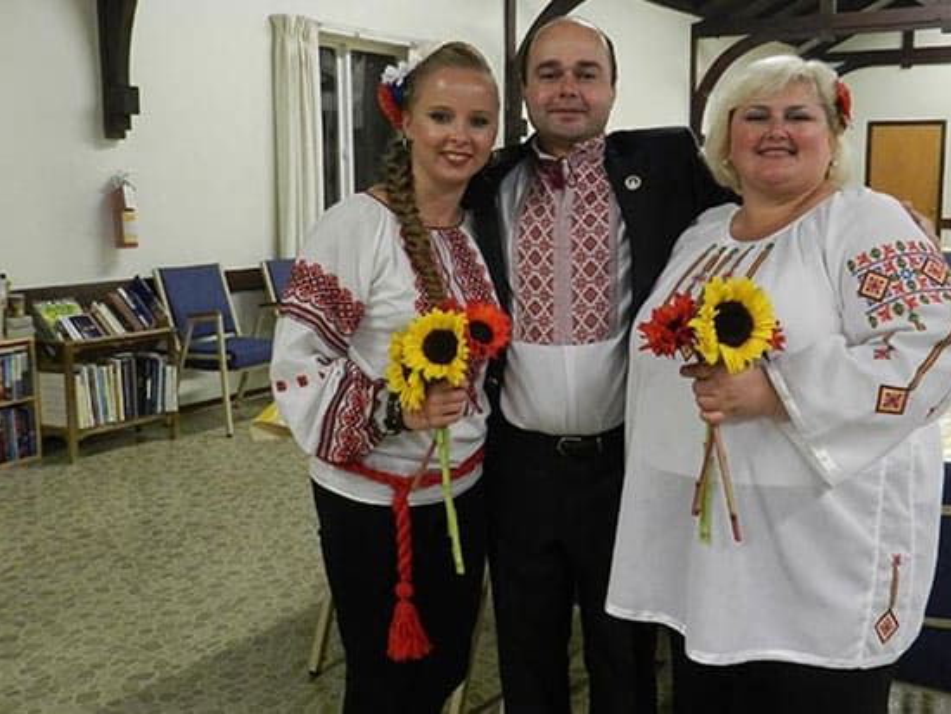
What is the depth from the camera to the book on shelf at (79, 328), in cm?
527.0
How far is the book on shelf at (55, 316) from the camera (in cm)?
516.0
